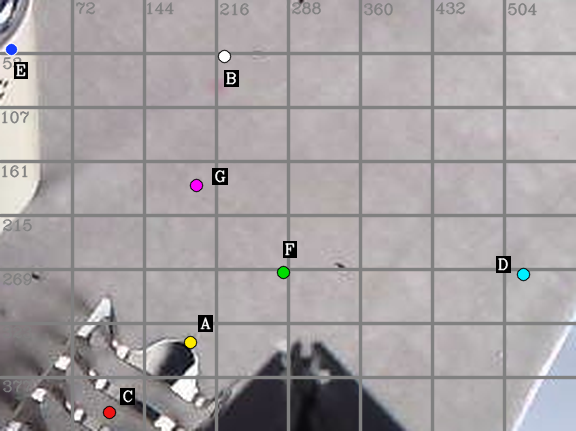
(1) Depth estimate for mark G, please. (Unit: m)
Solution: 0.556m
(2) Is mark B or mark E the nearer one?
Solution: Mark E
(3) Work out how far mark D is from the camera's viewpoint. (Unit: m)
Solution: 0.572m
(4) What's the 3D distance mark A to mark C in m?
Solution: 0.055m
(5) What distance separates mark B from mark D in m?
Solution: 0.226m
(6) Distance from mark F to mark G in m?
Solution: 0.072m
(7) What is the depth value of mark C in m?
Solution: 0.492m
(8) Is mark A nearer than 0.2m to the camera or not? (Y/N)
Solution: N
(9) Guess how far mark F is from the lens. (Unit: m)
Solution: 0.543m
